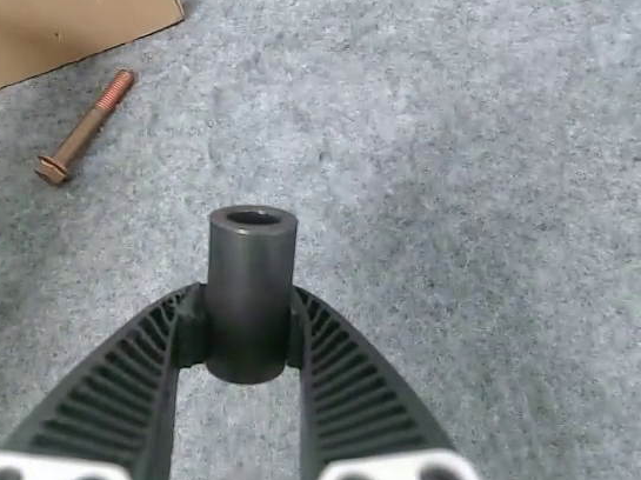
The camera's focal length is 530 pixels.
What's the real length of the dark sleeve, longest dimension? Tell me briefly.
Around 4.1 centimetres long.
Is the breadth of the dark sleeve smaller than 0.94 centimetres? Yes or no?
No
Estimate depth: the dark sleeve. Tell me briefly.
Maybe 11.4 centimetres.
